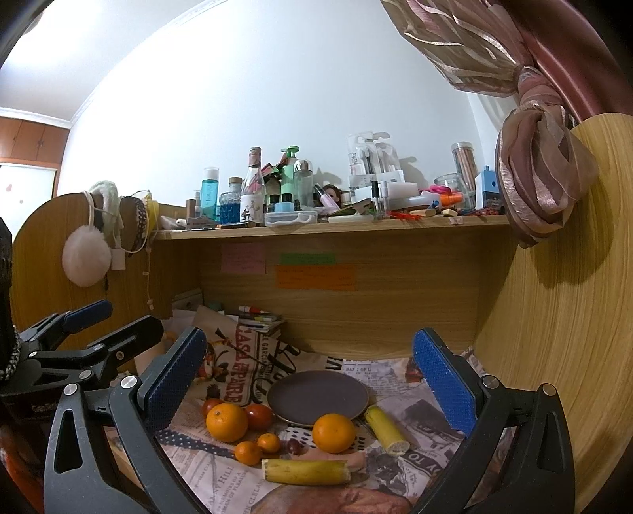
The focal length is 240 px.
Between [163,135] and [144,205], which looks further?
[163,135]

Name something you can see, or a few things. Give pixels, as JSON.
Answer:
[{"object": "wooden side panel", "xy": [574, 316]}, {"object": "tied pink curtain", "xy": [542, 190]}]

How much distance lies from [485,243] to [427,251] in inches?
5.77

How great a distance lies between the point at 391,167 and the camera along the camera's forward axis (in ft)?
1.647

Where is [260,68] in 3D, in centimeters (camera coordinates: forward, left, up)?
(63.1, 16.8, 66.3)

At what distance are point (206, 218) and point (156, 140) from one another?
0.657 m

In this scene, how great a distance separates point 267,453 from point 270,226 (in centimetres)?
35.7

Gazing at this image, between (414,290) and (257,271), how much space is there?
1.335ft

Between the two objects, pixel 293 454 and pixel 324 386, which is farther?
pixel 324 386

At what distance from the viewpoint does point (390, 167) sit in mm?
503

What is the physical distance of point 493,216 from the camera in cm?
29.4

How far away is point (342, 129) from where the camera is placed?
0.578m

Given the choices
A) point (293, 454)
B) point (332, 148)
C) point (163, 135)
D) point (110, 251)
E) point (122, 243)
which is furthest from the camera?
point (163, 135)

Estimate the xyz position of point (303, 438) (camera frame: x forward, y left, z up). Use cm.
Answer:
(31.9, 1.1, -28.4)

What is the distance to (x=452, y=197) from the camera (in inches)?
13.72

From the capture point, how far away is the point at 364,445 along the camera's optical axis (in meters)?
0.289

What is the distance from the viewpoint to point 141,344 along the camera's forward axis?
113 millimetres

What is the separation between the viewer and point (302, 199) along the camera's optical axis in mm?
495
